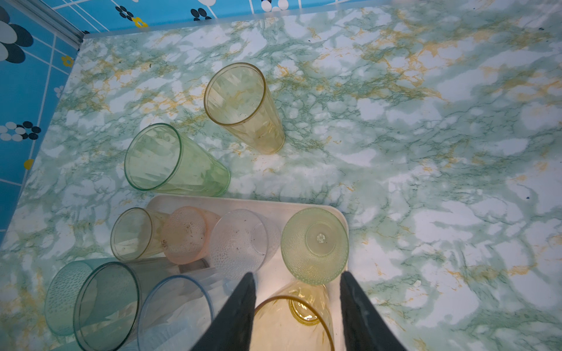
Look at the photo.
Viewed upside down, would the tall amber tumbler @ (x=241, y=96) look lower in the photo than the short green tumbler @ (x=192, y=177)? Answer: Yes.
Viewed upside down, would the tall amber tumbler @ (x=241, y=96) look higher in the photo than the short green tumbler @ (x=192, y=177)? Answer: No.
